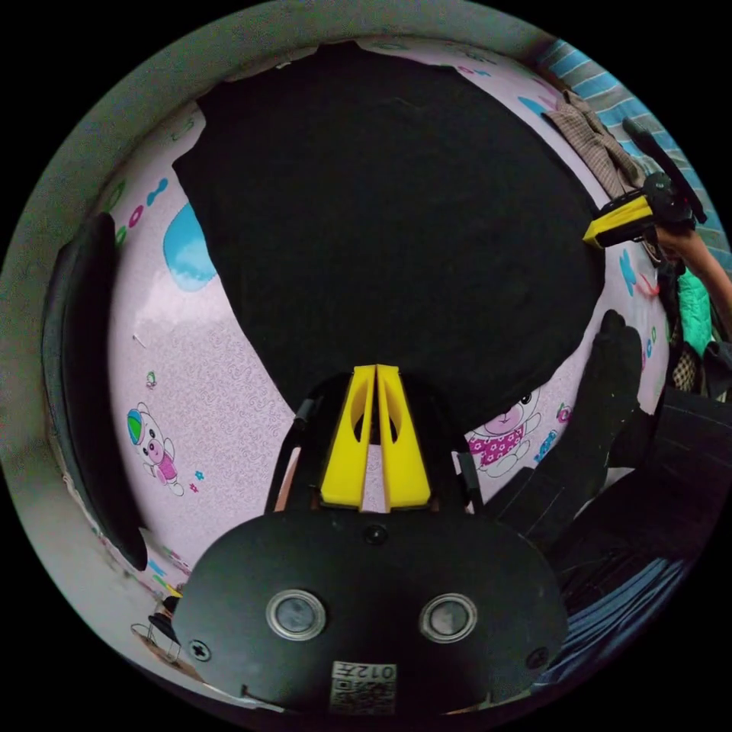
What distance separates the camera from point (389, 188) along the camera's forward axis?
5.76 inches

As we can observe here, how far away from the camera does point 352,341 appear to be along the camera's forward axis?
0.17 m

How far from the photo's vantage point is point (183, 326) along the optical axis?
0.16 meters

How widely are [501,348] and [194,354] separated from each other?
29.0 centimetres

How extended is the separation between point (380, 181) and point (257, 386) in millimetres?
213

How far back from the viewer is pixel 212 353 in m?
0.17

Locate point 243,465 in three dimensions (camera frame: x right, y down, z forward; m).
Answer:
(-0.127, 0.095, 0.185)

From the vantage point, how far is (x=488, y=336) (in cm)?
17.1

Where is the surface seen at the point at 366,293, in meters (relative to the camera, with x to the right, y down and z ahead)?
(-0.001, -0.062, 0.163)

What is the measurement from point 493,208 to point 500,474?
274 millimetres

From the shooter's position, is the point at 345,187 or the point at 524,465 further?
the point at 524,465

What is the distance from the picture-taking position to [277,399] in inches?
6.94

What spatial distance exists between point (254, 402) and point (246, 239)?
14.6 cm

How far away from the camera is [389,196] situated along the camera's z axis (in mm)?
148

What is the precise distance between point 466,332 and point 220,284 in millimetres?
224

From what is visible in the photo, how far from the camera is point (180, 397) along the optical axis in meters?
0.17

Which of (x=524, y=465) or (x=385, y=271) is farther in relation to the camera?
(x=524, y=465)

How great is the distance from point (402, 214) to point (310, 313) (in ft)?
0.38

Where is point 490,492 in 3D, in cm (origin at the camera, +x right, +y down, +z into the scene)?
(13.8, 13.6, 19.6)

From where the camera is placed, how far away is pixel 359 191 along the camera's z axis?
0.479 feet
